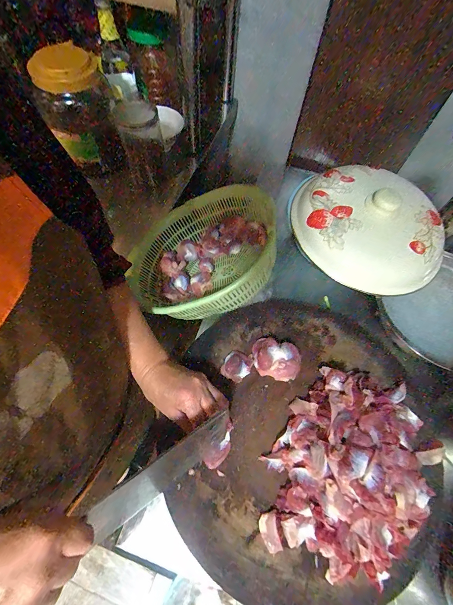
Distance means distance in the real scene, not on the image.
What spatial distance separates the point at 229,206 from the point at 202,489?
0.489m

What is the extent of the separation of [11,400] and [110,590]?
1.130 meters

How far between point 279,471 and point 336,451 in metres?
0.083

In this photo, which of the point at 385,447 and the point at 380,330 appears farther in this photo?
the point at 380,330

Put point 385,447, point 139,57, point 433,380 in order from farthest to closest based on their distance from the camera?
point 139,57 > point 433,380 > point 385,447

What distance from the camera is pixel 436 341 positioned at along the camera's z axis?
570 millimetres

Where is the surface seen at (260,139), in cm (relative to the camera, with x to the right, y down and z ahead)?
(7.2, -34.9, 61.4)

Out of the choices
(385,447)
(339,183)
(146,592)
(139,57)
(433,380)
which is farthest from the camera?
(146,592)

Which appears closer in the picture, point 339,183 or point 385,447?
point 385,447

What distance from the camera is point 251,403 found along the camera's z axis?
0.421 metres

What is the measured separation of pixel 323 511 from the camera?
1.123 ft

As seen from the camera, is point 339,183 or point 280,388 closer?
point 280,388

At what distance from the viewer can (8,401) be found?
0.671ft

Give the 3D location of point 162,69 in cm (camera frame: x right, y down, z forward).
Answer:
(-14.0, -51.3, 63.1)

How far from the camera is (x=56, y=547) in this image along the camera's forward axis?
21.4 cm

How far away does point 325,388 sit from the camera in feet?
1.355

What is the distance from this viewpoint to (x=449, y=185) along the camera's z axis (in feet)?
1.749

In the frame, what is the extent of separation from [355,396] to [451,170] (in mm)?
428

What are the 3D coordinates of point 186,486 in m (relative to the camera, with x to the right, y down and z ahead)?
(-0.051, 0.233, 0.364)

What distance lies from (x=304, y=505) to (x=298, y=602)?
9.7 centimetres

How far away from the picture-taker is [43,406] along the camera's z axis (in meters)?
0.236

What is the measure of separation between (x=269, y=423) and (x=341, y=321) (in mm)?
203

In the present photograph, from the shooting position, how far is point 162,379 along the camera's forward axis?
0.370 meters
